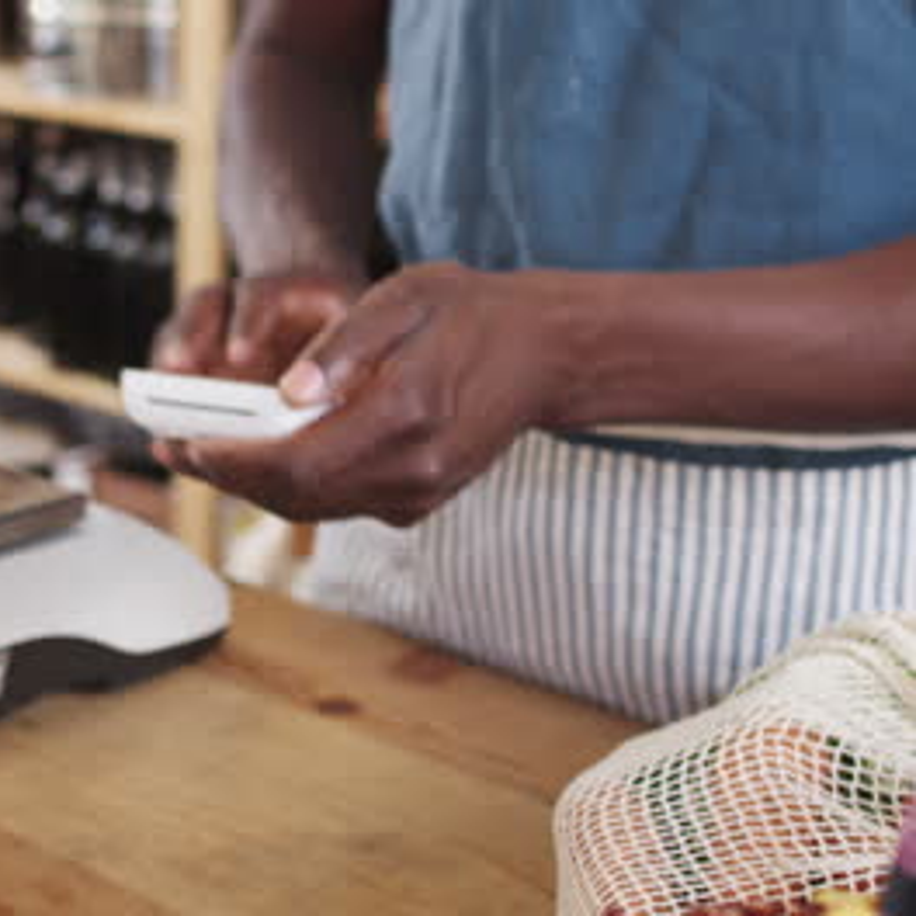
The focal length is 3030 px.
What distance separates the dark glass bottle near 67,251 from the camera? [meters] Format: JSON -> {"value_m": 2.96}
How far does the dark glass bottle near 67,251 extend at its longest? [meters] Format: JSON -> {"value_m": 0.22}
